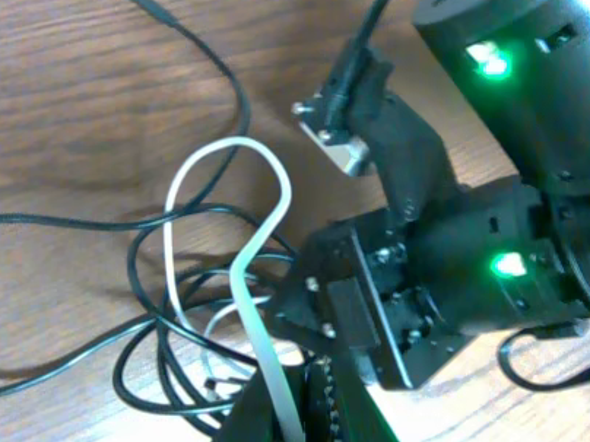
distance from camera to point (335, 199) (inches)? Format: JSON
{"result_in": 12.9}

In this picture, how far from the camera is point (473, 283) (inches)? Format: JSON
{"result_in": 6.4}

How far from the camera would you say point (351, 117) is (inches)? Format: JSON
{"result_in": 7.8}

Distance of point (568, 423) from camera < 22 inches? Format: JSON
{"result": true}

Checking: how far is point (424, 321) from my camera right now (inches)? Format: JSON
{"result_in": 7.2}

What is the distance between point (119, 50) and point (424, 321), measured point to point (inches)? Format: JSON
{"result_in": 10.2}

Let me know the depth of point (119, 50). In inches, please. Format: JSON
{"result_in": 12.3}

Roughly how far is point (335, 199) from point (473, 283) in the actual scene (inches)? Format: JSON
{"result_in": 6.8}

